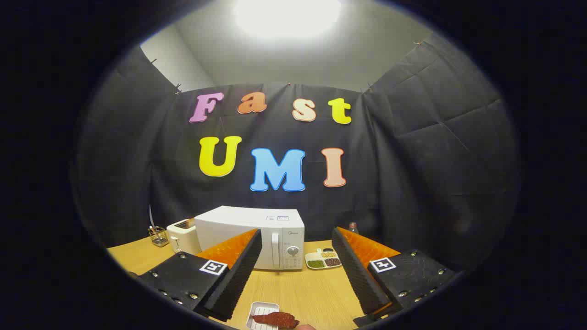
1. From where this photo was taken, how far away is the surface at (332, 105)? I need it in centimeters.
109.7
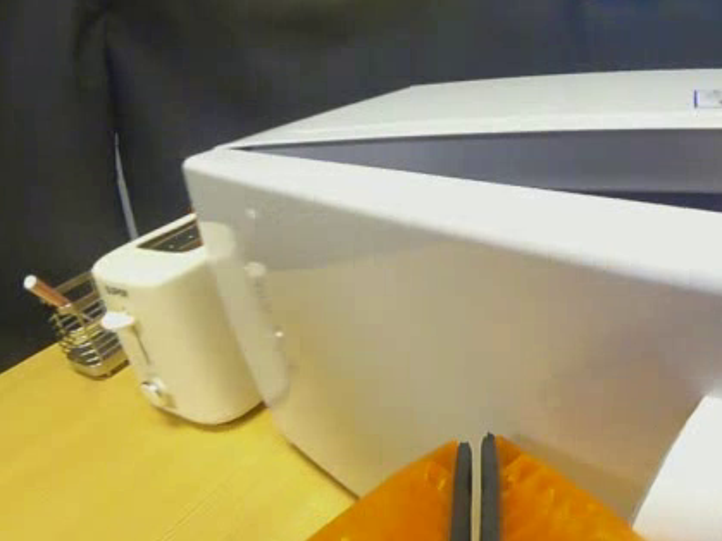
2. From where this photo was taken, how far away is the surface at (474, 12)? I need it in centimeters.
57.7
